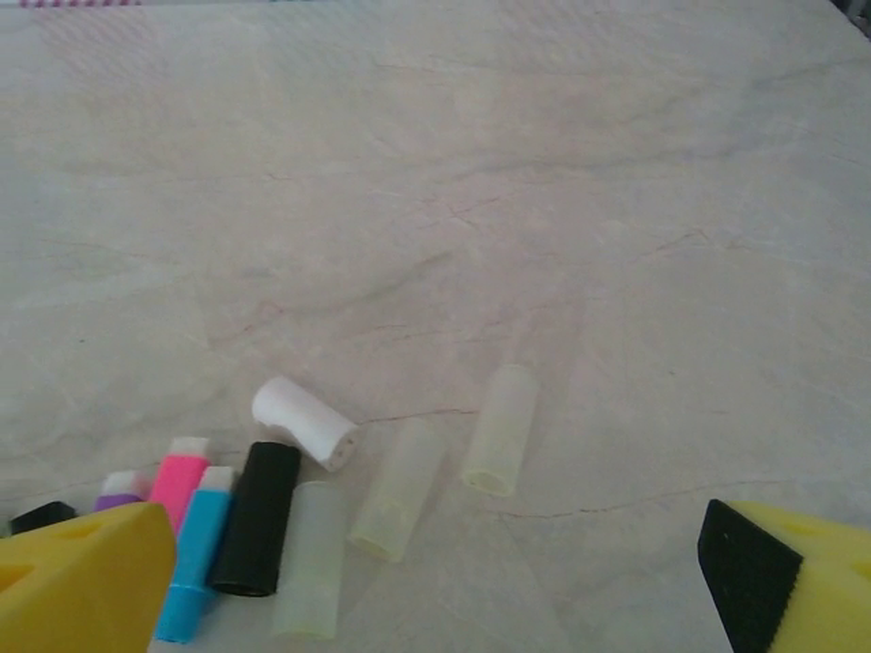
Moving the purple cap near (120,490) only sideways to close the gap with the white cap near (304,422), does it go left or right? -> right
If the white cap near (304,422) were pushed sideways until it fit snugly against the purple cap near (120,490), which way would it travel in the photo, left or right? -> left
